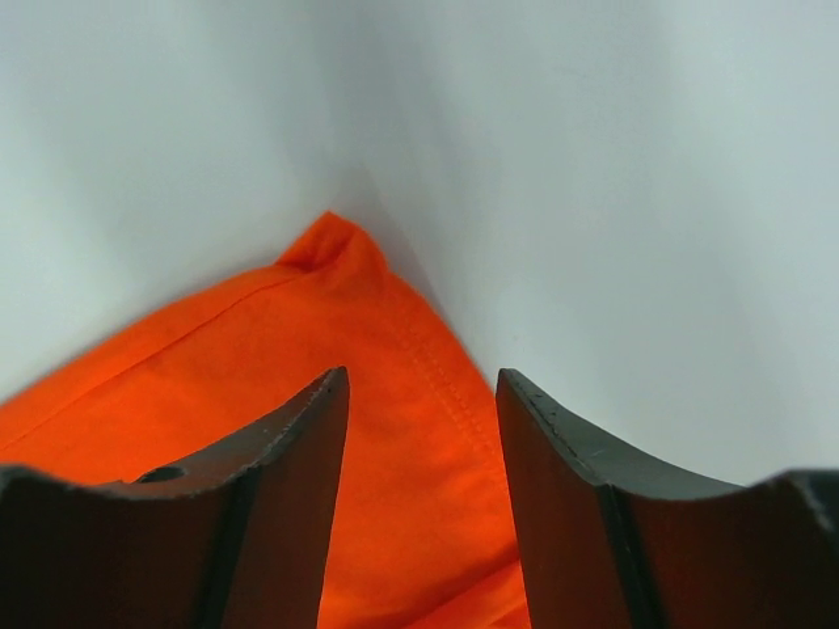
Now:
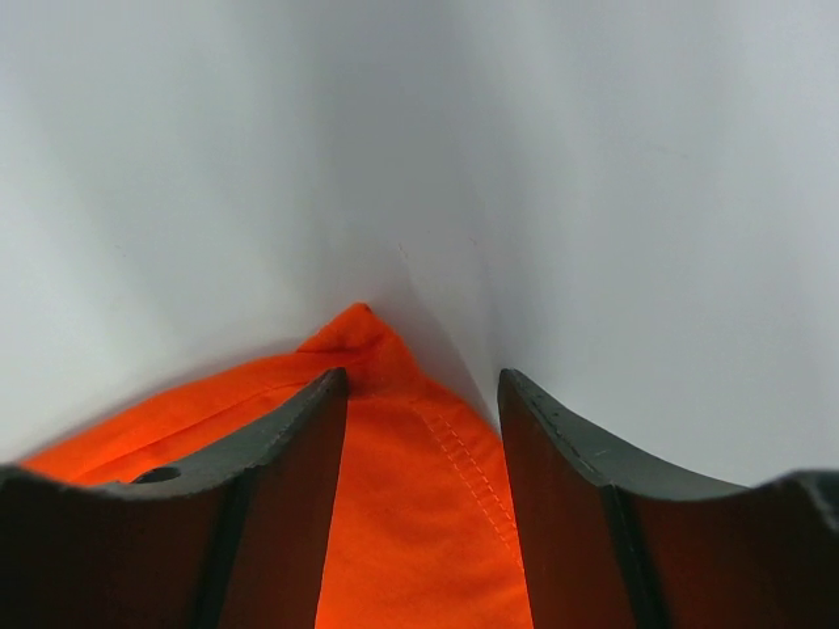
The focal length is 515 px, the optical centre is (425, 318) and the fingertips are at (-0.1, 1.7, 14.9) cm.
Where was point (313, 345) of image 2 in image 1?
[291, 256]
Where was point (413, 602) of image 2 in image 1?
[385, 497]
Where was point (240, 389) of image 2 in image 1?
[228, 299]
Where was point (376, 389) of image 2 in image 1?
[347, 292]
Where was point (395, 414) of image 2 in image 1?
[363, 314]
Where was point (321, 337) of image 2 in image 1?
[298, 248]
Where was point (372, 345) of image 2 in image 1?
[345, 251]
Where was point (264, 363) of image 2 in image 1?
[248, 276]
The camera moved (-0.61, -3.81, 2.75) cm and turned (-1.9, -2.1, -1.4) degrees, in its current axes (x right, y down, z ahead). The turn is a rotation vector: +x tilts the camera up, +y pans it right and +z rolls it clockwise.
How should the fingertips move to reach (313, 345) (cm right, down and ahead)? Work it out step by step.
Same point in image 1: (291, 256)
Lens distortion: small
With the camera's turn undone = (291, 256) rotated by (1.9, 2.1, 1.4) degrees = (312, 236)
Disparity in y = 236 − 345 = -109 px
Pixels from centre = 236 − 318 = -82 px
Depth = (focal length × move down − pixels from centre × move ahead) ÷ disparity = (515 × (-3.81) − (-82) × 2.75) ÷ (-109) = (-1962.15 − (-225.5)) ÷ (-109) = -1736.65 ÷ (-109) = 15.9 cm
Right of the camera = (x − centre x) × depth ÷ focal length = (313 − 425) × 15.9 ÷ 515 = -3.5 cm
Down from the camera = (y − centre y) × depth ÷ focal length = (345 − 318) × 15.9 ÷ 515 = 0.8 cm
Offset = (right, down, depth) − fingertips = (-3.5, 0.8, 15.9) − (-0.1, 1.7, 14.9) = (-3.4, -0.9, 1.0) cm
Would the fingertips close on that exact spot? maybe
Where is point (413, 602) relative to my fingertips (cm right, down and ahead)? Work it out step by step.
Same point in image 1: (385, 497)
Lens distortion: small
With the camera's turn undone = (385, 497) rotated by (1.9, 2.1, 1.4) degrees = (400, 477)
Disparity in y = 477 − 602 = -125 px
Pixels from centre = 477 − 318 = 159 px
Depth = (focal length × move down − pixels from centre × move ahead) ÷ disparity = (515 × (-3.81) − 159 × 2.75) ÷ (-125) = (-1962.15 − 437.25) ÷ (-125) = -2399.4 ÷ (-125) = 19.2 cm
Right of the camera = (x − centre x) × depth ÷ focal length = (413 − 425) × 19.2 ÷ 515 = -0.4 cm
Down from the camera = (y − centre y) × depth ÷ focal length = (602 − 318) × 19.2 ÷ 515 = 10.6 cm
Offset = (right, down, depth) − fingertips = (-0.4, 10.6, 19.2) − (-0.1, 1.7, 14.9) = (-0.3, 8.9, 4.3) cm
Would the fingertips close on that exact spot? no
